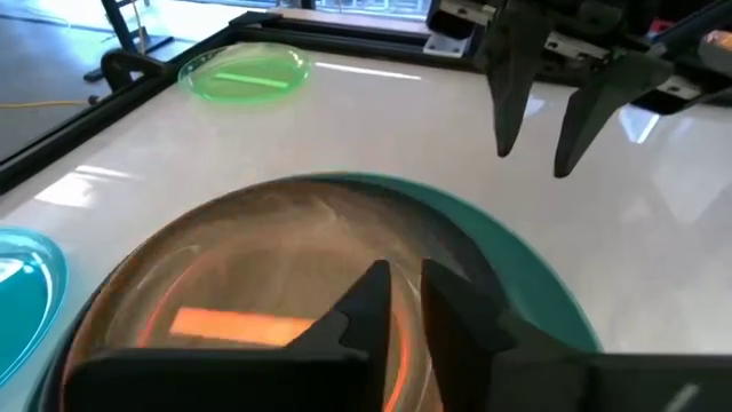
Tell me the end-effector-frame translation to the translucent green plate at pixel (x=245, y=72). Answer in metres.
left by 0.166 m, up by 0.059 m, forward by 0.392 m
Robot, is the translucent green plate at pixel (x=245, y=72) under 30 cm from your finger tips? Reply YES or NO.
NO
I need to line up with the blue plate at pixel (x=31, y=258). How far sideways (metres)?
left by 0.245 m
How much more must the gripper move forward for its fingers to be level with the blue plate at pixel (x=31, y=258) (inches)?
5.1 in
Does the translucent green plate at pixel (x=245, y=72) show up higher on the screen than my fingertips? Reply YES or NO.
YES
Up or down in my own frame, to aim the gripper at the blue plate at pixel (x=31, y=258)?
down
